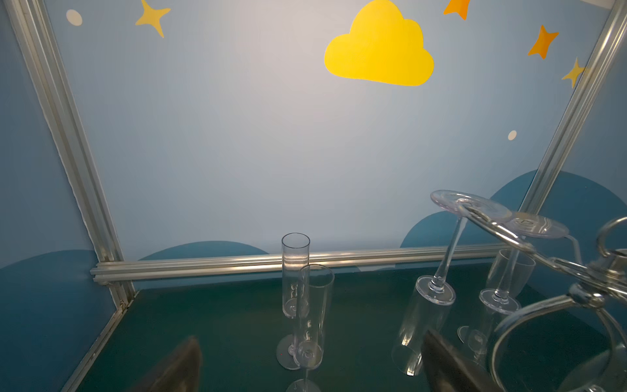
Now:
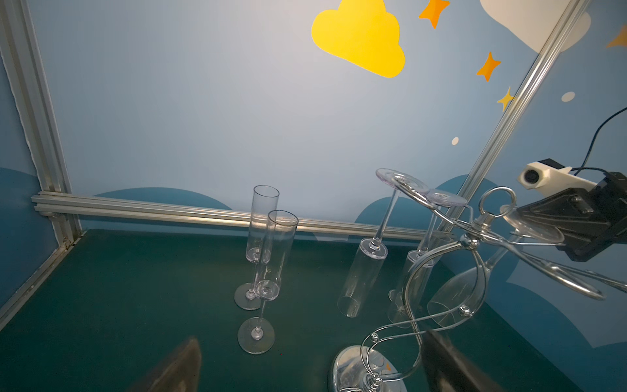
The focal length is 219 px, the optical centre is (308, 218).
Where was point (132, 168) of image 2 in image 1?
[172, 228]
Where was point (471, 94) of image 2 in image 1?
[524, 79]
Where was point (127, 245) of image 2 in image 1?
[173, 302]
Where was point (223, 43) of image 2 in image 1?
[240, 96]
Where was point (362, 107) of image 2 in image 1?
[391, 123]
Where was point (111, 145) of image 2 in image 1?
[152, 211]
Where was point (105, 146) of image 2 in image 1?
[147, 212]
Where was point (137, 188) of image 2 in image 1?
[178, 246]
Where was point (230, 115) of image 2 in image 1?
[254, 161]
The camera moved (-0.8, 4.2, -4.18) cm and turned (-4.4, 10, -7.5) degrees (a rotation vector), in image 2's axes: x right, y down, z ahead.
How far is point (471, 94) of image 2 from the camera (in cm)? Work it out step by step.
Same point in image 1: (524, 79)
Lens distortion: small, but non-square pixels can throw off triangulation
Depth by eye ≈ 65.0 cm
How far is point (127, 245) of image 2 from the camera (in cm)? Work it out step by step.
Same point in image 1: (173, 302)
Lens distortion: small, but non-square pixels can throw off triangulation
Depth by eye ≈ 51.4 cm
